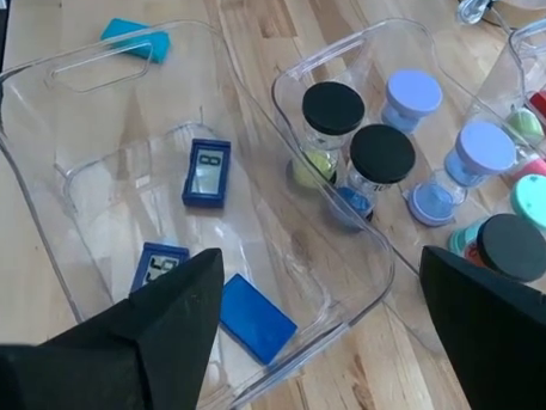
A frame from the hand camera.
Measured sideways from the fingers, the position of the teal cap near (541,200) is 0.163 m to the right.
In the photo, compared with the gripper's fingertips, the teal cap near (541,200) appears higher.
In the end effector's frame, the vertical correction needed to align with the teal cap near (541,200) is 0.041 m down.
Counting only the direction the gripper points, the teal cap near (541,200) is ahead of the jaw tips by 0.155 m.
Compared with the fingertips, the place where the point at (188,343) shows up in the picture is lower.
